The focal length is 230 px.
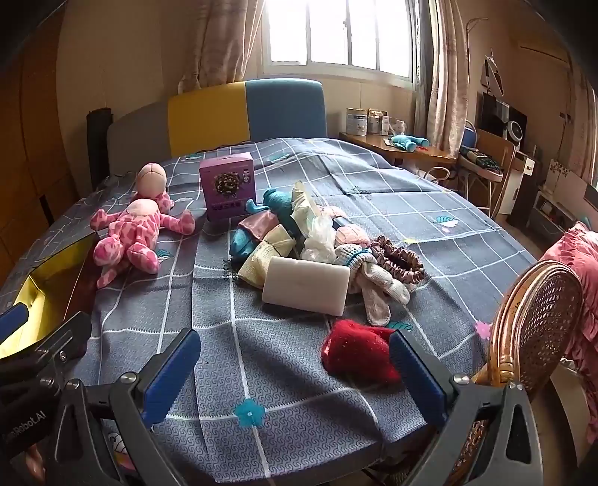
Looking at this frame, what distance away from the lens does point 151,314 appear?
254 mm

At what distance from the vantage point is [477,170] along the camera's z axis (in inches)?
44.44

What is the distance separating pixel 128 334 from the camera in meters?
0.221

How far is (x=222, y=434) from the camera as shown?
5.96 inches

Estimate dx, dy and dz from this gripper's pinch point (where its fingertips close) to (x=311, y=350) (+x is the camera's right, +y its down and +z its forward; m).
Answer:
(0.017, 0.055, 0.094)

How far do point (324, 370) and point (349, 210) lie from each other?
34.6 cm

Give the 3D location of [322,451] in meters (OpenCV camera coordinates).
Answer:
(0.024, 0.158, 0.142)

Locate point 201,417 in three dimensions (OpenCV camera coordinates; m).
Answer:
(-0.084, 0.142, 0.162)

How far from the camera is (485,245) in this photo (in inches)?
14.34

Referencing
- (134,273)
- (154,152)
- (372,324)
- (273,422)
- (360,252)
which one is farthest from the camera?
(154,152)

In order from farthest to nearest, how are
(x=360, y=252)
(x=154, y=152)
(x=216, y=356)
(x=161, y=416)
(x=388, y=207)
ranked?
(x=154, y=152)
(x=388, y=207)
(x=360, y=252)
(x=216, y=356)
(x=161, y=416)

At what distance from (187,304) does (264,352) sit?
0.424 ft

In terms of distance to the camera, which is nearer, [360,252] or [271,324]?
[271,324]

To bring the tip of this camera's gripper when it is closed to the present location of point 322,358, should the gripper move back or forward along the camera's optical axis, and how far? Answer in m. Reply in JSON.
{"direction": "forward", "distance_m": 0.081}

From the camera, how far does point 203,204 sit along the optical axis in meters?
0.498

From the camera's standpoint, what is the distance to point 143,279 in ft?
1.002

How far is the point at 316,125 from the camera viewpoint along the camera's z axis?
0.948 m

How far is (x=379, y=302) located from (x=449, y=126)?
1.588m

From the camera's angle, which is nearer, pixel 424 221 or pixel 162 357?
pixel 162 357

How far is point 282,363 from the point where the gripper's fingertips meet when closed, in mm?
96

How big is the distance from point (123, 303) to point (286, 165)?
0.559 m

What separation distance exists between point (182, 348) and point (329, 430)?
15.0cm

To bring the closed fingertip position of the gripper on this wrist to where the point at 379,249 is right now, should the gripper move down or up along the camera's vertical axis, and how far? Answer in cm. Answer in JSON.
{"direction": "up", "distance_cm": 5.3}

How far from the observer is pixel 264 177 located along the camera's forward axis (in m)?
0.623

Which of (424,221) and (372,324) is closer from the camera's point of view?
(372,324)

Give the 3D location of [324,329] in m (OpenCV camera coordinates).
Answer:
(0.034, 0.075, 0.245)

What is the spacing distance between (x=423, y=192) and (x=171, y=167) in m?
0.837
